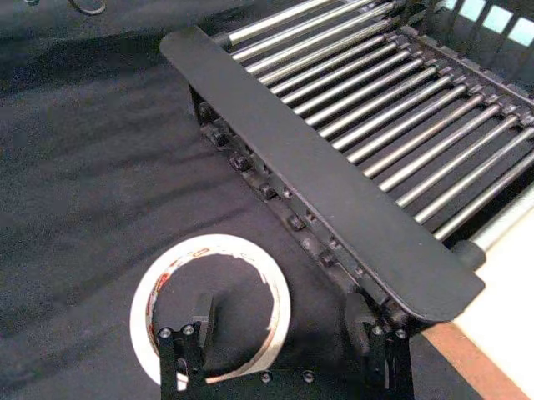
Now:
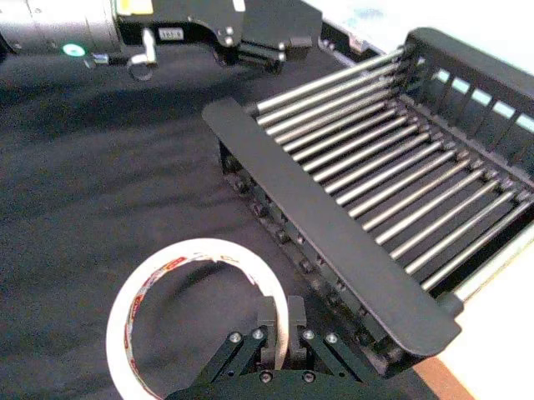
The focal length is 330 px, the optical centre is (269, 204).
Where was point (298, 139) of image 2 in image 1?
[286, 80]
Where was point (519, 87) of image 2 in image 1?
out of view
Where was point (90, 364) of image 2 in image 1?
[50, 344]
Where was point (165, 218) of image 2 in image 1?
[134, 178]
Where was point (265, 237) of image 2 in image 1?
[248, 193]
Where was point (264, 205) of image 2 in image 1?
[246, 156]
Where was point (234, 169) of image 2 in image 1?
[209, 118]
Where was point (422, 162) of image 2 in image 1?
[428, 100]
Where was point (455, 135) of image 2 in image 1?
[467, 67]
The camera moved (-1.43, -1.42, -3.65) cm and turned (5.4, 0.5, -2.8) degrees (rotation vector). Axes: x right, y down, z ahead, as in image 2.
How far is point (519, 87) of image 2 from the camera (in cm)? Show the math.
Match in image 1: out of view, so can't triangulate
Depth by eye ≈ 27.5 cm
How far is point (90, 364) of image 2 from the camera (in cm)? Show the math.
Match in image 1: (50, 344)
Lens distortion: small
Corrected for the turn = (50, 344) rotated by (-5.4, -0.5, 2.8) degrees = (28, 372)
Parallax in x = 28 - 90 = -62 px
Pixels from centre = 28 - 269 = -241 px
Depth = (focal length · move right - pixels from centre · move ahead) / parallax = (330 · (-1.43) - (-241) · (-3.65)) / (-62) = (-471.9 - 879.65) / (-62) = -1351.55 / (-62) = 21.8 cm
